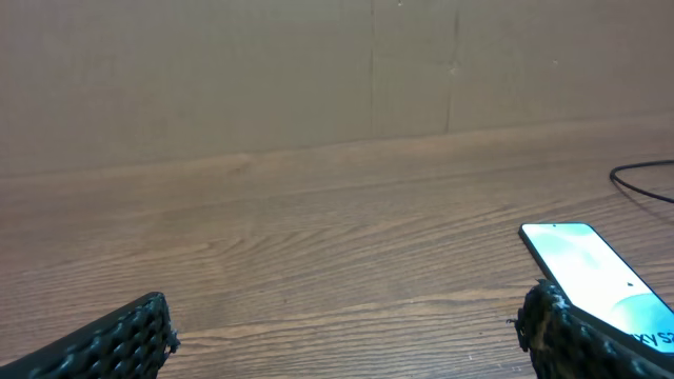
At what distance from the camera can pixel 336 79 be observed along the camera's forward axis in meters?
0.575

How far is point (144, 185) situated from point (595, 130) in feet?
2.550

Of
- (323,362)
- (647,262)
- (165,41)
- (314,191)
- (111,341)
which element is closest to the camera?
(111,341)

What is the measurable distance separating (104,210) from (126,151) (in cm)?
15.7

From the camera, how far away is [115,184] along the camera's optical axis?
522 mm

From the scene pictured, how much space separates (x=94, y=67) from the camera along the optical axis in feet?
1.687

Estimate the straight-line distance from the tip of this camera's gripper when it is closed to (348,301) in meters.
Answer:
0.220

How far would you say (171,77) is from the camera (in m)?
0.536

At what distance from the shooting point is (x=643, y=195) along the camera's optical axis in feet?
1.409

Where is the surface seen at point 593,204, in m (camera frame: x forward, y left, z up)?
(0.418, -0.316, -0.018)

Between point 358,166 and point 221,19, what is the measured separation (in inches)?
11.93

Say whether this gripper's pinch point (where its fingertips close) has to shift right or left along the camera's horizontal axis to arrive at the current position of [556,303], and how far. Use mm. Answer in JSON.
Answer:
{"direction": "right", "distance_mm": 54}

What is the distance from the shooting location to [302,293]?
12.45 inches

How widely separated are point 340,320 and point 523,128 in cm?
54.3

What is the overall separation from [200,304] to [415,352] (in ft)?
0.628

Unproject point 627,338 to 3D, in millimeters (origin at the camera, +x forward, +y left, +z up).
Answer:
(67, -57, -29)

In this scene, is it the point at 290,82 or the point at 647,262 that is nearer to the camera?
the point at 647,262

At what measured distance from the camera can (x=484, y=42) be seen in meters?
0.582

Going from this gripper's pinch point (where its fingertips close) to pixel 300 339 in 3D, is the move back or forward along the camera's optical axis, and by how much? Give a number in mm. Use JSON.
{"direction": "forward", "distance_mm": 179}

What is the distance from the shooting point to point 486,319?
0.926 ft

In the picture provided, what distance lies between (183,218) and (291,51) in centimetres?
30.6

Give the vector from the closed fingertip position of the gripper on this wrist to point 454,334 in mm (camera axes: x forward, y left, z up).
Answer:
(176, -94, -81)

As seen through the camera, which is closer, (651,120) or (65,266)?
(65,266)

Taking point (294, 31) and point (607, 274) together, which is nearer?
point (607, 274)

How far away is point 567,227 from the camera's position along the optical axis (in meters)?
0.367

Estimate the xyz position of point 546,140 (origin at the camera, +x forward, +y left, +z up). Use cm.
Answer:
(59.2, -36.3, 8.7)

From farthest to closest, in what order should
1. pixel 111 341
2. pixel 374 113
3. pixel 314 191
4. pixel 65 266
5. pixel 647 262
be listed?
pixel 374 113, pixel 314 191, pixel 65 266, pixel 647 262, pixel 111 341
